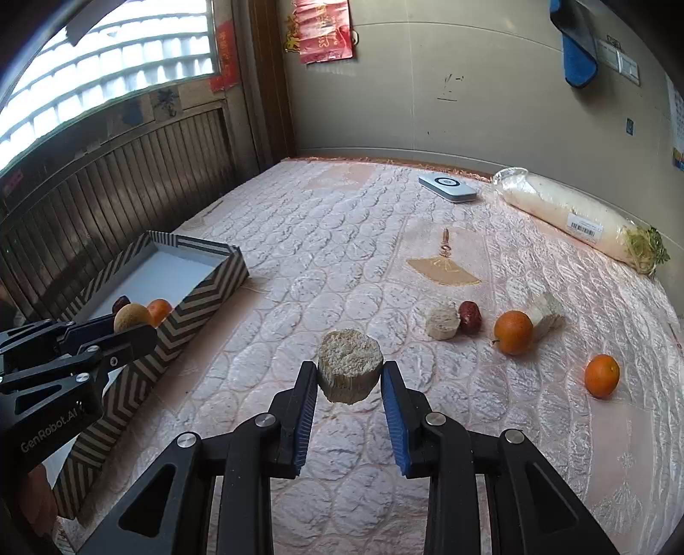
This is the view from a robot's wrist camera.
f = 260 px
Work out whether the spot at [261, 204] or the spot at [248, 278] is the more distant one.
a: the spot at [261, 204]
b: the spot at [248, 278]
a

Is the camera more than 40 centimetres away from the spot at [192, 260]?
a: No
b: Yes
a

Taking the spot at [524, 378] as the closer one, how much farther is the spot at [477, 257]?
a: 10.1 centimetres
b: 37.8 centimetres
c: 73.1 centimetres
d: 19.5 centimetres
a

Who is nearer to the camera, the spot at [173, 390] or the spot at [562, 235]?
a: the spot at [562, 235]
b: the spot at [173, 390]
b

Now find how far the spot at [477, 257] is from the spot at [562, 235].
a: 35.3 centimetres
b: 17.9 centimetres
b

The spot at [192, 260] is how far from the spot at [261, 204]?
a: 7.4 centimetres
b: 35.3 centimetres
c: 3.4 centimetres
d: 16.1 centimetres
d

